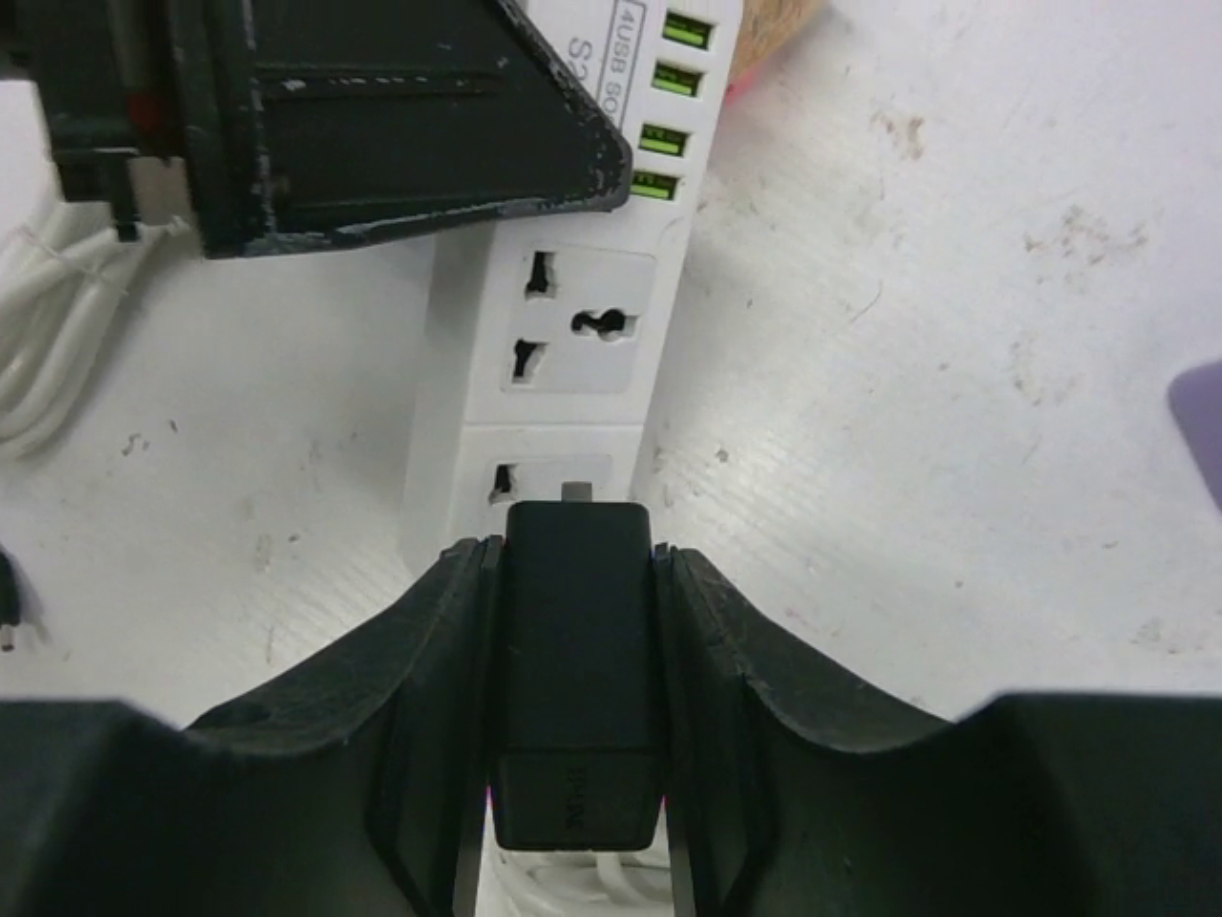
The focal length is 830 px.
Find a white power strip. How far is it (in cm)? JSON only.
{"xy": [550, 285], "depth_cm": 17.9}
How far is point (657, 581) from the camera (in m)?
0.137
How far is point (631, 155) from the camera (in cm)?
16.7
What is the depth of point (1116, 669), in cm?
24.5
